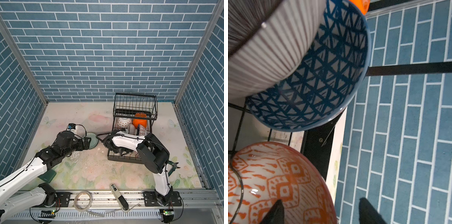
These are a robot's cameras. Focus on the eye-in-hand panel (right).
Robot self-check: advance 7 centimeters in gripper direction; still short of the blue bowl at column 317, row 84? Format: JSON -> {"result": true}
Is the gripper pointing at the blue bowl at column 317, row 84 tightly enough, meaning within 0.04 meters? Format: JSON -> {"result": false}
